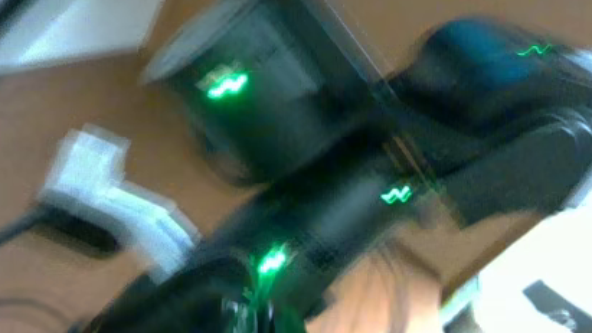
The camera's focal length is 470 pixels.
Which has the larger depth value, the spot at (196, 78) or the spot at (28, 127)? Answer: spot at (28, 127)
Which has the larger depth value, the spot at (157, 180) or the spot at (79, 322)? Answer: spot at (157, 180)
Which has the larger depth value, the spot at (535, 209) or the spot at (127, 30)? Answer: spot at (127, 30)
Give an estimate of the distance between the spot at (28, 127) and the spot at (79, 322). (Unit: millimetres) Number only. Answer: 309
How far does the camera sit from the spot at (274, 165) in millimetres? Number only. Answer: 178
